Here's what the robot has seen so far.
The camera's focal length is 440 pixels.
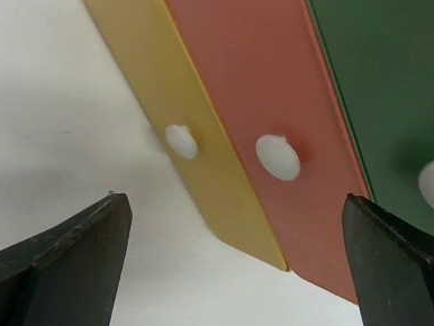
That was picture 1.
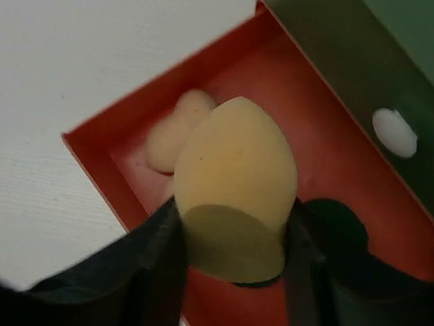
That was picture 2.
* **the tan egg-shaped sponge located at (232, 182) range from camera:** 12 cm
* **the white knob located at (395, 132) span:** 2 cm
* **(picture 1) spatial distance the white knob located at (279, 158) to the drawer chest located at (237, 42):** 5 cm
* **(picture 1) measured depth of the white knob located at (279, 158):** 18 cm
